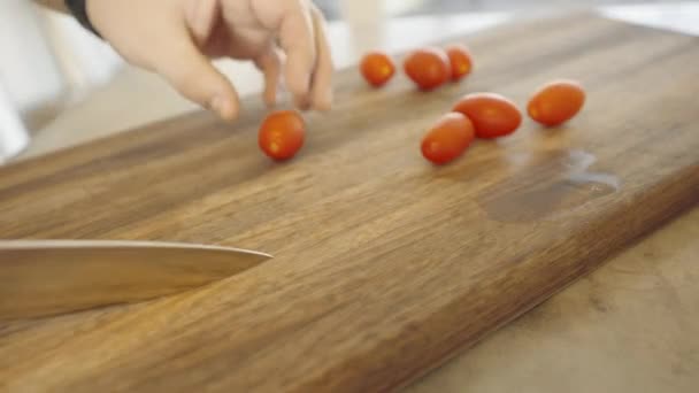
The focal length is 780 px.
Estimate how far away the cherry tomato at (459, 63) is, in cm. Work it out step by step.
Endpoints: (454, 45), (461, 79)
Physical size ~ 2.2 cm
Apparent size = sqrt((461 - 454)**2 + (79 - 45)**2) = 35 px
Depth = focal length * physical size / apparent size = 780 * 2.2 / 35 = 49.0 cm
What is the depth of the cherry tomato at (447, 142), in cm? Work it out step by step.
Endpoints: (427, 160), (469, 118)
Physical size ~ 3.0 cm
Apparent size = sqrt((469 - 427)**2 + (160 - 118)**2) = 59 px
Depth = focal length * physical size / apparent size = 780 * 3.0 / 59 = 39.7 cm
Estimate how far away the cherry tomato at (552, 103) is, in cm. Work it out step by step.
Endpoints: (526, 103), (584, 103)
Physical size ~ 3.1 cm
Apparent size = 584 - 526 = 58 px
Depth = focal length * physical size / apparent size = 780 * 3.1 / 58 = 41.7 cm
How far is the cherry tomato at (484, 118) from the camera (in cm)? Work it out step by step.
Endpoints: (452, 110), (520, 111)
Physical size ~ 3.5 cm
Apparent size = sqrt((520 - 452)**2 + (111 - 110)**2) = 68 px
Depth = focal length * physical size / apparent size = 780 * 3.5 / 68 = 40.1 cm
